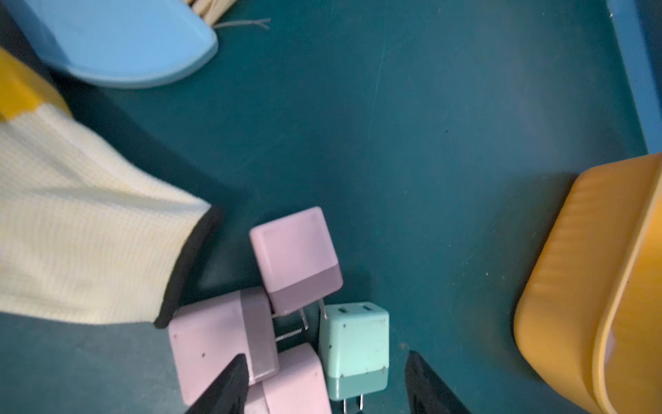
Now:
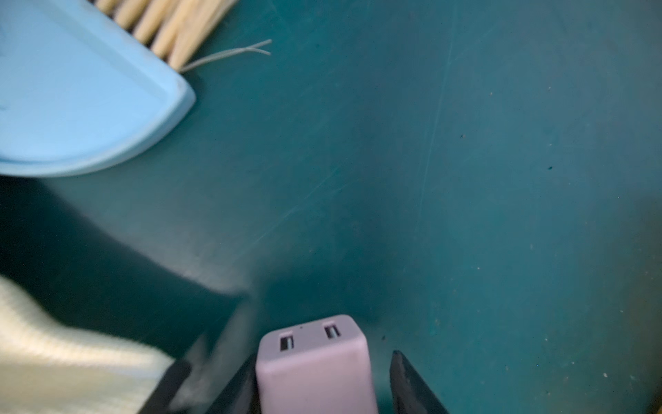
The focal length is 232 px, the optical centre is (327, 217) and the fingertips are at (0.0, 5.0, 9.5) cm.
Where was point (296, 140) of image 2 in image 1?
[284, 89]
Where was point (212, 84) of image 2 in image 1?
[228, 42]
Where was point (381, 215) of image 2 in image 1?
[341, 148]
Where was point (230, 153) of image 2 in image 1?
[240, 91]
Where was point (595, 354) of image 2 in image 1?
[480, 259]
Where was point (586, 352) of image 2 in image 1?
[474, 256]
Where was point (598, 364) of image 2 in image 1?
[482, 266]
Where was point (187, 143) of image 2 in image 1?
[210, 80]
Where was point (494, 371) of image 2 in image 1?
[418, 264]
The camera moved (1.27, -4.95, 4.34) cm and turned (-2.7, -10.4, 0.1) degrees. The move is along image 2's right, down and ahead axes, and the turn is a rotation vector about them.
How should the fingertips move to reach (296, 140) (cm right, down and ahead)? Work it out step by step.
In image 1: (284, 89)
Lens distortion: small, but non-square pixels can throw off triangulation
Estimated depth ≈ 9.4 cm
Right of the camera = (x - centre x) * depth / focal length = (296 - 327) * 9.4 / 232 = -1.3 cm
Down from the camera = (y - centre y) * depth / focal length = (140 - 217) * 9.4 / 232 = -3.1 cm
Offset = (right, down, depth) - fingertips = (-1.3, -3.1, 9.4) - (0.0, 5.0, 9.5) = (-1.3, -8.1, -0.1) cm
Between the fingers? no
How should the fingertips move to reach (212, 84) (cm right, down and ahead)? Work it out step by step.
In image 1: (228, 42)
Lens distortion: small
Corrected for the turn = (228, 42) rotated by (2.7, 10.4, -0.1) degrees = (272, 35)
Disparity in x = 272 - 212 = 60 px
Pixels from centre = 272 - 327 = -55 px
Depth = (focal length * move right - pixels from centre * move ahead) / disparity = (232 * 1.27 - (-55) * 4.34) / 60 = (294.64 - (-238.7)) / 60 = 533.34 / 60 = 8.9 cm
Right of the camera ≈ -4.4 cm
Down from the camera ≈ -4.8 cm
Offset = (right, down, depth) - fingertips = (-4.4, -4.8, 8.9) - (0.0, 5.0, 9.5) = (-4.4, -9.8, -0.6) cm
Between the fingers? no
